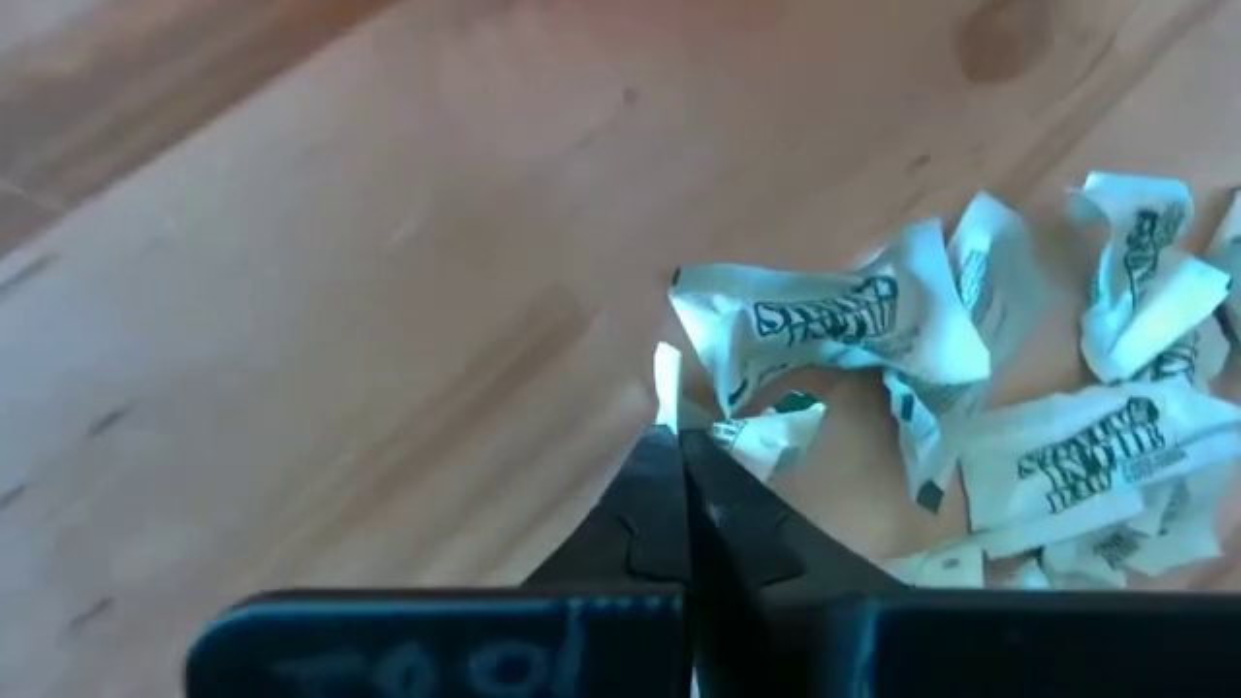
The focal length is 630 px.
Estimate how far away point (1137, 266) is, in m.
0.134
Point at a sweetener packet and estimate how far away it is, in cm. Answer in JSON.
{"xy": [1057, 448], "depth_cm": 12.8}
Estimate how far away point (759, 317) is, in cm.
10.7
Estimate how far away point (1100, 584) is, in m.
0.142
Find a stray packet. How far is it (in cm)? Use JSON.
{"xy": [772, 320], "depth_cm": 10.7}
